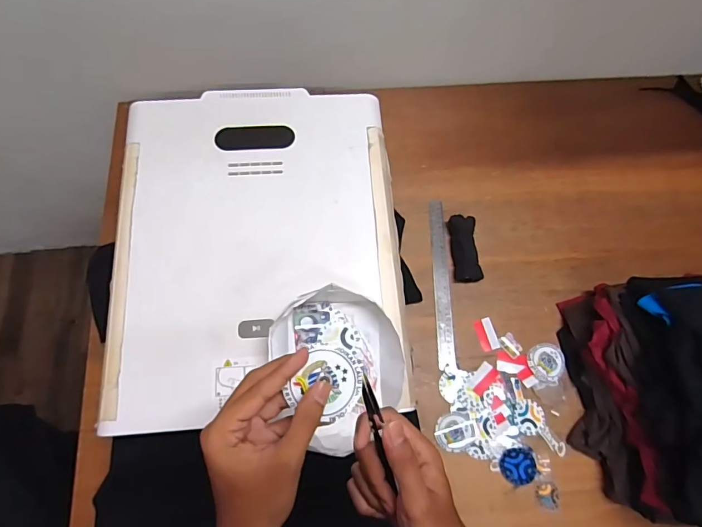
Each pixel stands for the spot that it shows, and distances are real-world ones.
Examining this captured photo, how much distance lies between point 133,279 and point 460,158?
2.140 feet

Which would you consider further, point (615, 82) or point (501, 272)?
point (615, 82)

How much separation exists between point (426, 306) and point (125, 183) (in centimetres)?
53.0

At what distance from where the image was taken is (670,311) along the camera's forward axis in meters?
0.61

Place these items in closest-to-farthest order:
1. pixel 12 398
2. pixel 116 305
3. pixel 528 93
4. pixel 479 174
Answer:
pixel 116 305, pixel 479 174, pixel 528 93, pixel 12 398

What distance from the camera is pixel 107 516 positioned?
1.936 ft

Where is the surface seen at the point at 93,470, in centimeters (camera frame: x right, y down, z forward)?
(-39.3, 31.6, 64.0)

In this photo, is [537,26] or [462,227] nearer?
[462,227]

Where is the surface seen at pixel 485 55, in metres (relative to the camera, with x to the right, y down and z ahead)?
(0.303, -0.469, 0.979)

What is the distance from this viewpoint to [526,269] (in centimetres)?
79.9

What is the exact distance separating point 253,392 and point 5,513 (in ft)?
3.10

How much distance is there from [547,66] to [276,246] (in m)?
0.77

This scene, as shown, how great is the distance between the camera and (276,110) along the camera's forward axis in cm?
69.1

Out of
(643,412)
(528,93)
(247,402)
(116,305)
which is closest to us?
(247,402)

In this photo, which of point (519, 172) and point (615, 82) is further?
point (615, 82)

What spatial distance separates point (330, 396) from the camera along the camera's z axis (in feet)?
1.13

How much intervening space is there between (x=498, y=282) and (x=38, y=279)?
162.5cm

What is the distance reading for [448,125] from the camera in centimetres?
92.4

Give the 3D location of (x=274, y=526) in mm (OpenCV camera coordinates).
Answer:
(-56, 194, 312)

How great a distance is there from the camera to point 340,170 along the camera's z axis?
657mm

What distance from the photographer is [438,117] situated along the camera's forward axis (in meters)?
0.93

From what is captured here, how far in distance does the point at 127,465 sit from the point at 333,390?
423mm

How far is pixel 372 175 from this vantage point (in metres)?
0.66
